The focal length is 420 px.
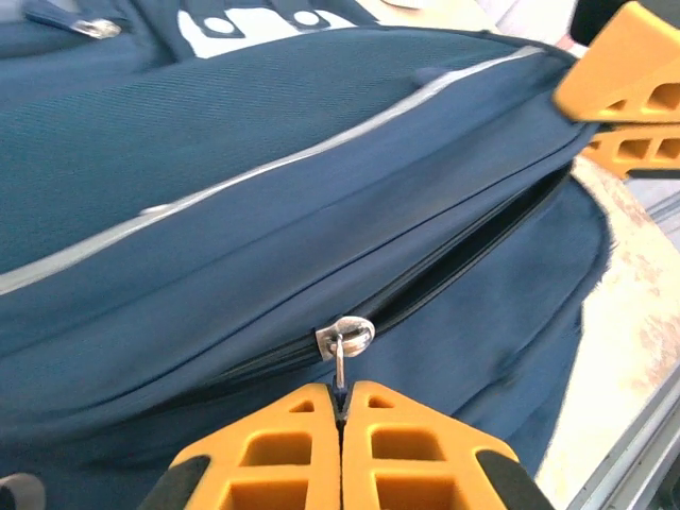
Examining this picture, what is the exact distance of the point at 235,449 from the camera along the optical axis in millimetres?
64

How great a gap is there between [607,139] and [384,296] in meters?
0.111

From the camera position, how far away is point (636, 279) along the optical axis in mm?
466

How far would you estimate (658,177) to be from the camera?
15.9 cm

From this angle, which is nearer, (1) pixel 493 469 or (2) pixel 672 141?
(1) pixel 493 469

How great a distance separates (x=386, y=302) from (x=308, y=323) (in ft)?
0.067

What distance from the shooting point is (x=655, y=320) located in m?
0.440

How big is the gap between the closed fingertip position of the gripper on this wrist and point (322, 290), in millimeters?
27

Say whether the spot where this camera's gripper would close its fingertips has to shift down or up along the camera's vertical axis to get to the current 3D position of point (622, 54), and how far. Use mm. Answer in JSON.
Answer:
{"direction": "up", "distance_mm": 99}

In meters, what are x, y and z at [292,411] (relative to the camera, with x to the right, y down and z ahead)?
(-0.008, 0.030, 0.078)

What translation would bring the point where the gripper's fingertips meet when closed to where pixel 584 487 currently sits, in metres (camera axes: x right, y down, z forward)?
(0.177, 0.133, 0.199)

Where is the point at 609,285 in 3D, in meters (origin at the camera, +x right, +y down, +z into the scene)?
(0.291, 0.035, 0.435)

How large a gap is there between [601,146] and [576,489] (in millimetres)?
256

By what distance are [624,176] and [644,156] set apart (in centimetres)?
1.1

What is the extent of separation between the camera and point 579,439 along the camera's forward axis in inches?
12.24

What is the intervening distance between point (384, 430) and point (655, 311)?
51.1 centimetres

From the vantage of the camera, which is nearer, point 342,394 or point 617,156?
point 342,394

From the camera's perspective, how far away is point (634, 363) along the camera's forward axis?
1.271ft

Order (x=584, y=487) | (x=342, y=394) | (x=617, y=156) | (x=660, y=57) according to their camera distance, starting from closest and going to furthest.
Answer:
(x=342, y=394)
(x=660, y=57)
(x=617, y=156)
(x=584, y=487)

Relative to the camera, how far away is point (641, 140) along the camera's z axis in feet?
0.495

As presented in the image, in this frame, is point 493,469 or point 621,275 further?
point 621,275

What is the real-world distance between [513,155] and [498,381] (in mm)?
74

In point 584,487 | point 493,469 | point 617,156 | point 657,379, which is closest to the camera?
point 493,469

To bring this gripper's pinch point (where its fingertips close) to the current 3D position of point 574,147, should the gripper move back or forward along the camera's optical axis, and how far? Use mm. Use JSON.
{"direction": "forward", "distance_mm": 45}

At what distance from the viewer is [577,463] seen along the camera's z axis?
298 millimetres

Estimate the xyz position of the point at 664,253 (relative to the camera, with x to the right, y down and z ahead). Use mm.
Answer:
(426, 1, 530)

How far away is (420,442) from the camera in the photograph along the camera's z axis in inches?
2.79
